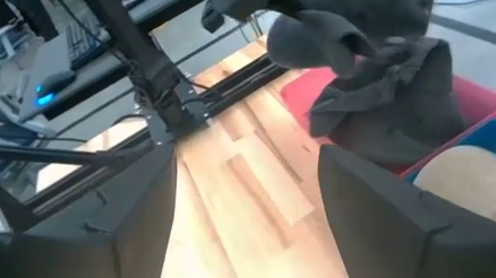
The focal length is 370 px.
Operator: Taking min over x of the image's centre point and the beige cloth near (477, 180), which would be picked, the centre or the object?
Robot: the centre
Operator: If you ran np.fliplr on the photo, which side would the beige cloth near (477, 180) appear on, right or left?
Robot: left
